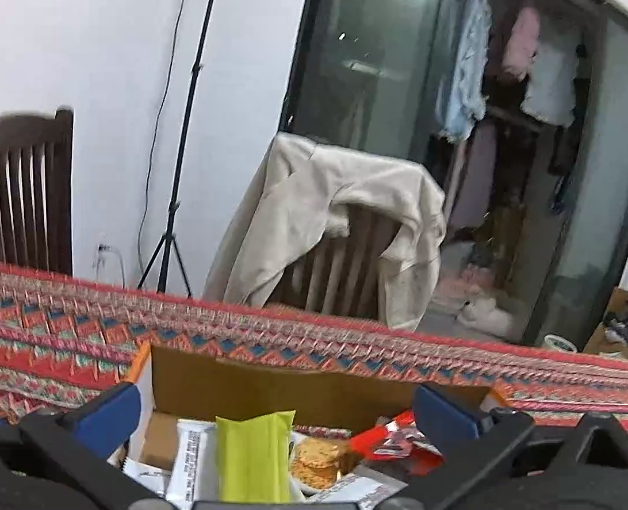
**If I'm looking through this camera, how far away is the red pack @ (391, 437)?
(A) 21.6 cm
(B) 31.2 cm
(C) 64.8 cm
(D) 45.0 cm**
B

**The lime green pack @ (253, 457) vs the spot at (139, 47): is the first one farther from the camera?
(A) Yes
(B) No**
B

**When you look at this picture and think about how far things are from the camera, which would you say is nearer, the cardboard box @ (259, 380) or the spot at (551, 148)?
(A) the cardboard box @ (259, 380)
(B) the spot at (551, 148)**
A

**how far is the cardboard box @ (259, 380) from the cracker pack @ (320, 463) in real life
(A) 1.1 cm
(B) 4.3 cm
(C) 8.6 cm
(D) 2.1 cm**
C

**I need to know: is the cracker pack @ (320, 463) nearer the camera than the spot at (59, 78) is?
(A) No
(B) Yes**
B

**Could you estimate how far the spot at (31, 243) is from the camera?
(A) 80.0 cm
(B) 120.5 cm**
A

